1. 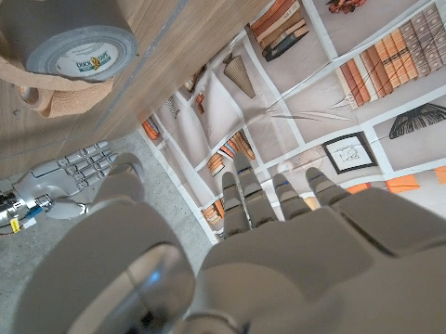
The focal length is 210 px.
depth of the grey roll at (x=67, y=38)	238 millimetres
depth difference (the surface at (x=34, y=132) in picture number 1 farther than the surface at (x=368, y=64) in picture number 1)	87 millimetres
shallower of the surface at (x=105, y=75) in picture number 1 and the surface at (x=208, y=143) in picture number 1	The surface at (x=105, y=75) in picture number 1
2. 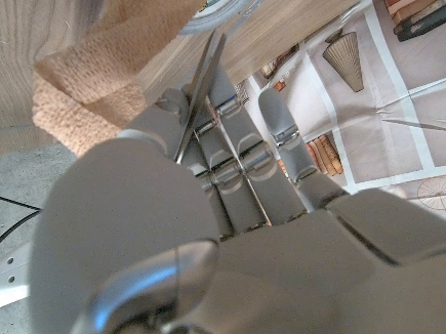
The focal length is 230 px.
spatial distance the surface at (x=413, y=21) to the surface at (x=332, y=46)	145 millimetres
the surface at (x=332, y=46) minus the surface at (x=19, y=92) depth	156 millimetres
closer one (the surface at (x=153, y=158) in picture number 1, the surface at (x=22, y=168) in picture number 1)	The surface at (x=22, y=168) in picture number 1
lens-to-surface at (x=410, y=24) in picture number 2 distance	428 millimetres
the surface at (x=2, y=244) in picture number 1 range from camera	705 millimetres
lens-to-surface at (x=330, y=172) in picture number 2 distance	606 millimetres
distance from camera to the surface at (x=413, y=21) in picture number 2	425 millimetres
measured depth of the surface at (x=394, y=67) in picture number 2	466 millimetres
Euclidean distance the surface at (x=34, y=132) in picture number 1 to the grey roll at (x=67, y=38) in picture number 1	412 millimetres
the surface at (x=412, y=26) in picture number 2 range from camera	427 millimetres
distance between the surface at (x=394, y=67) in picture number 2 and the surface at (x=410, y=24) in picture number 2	68 millimetres
